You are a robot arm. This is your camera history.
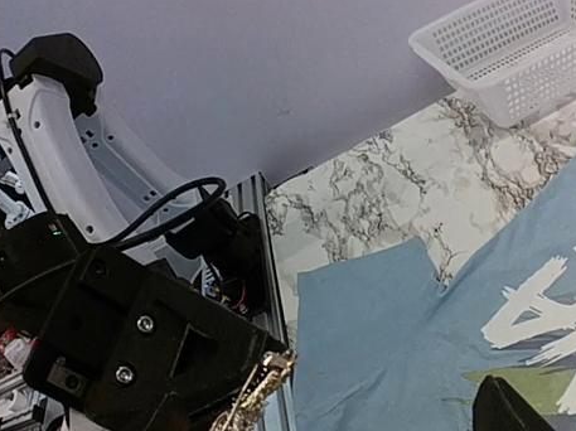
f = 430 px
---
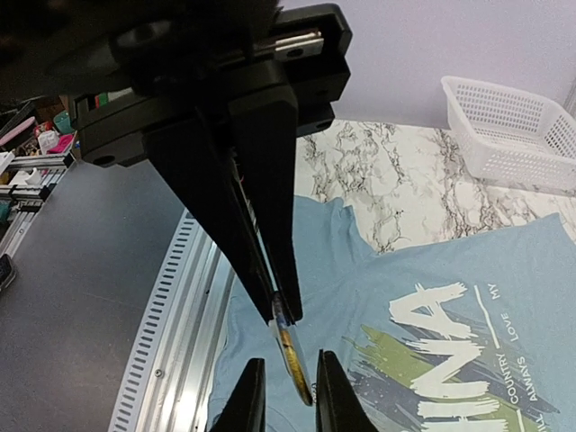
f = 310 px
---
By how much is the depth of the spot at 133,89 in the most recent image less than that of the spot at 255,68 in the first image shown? 60.5 cm
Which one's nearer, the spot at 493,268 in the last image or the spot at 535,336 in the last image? the spot at 535,336 in the last image
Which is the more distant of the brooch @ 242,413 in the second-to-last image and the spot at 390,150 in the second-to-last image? the spot at 390,150 in the second-to-last image
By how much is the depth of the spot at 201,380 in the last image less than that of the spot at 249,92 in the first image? 37.4 cm
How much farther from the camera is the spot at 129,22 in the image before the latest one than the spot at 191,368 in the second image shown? 26.0 cm
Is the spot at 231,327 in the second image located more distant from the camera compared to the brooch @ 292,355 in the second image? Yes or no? yes
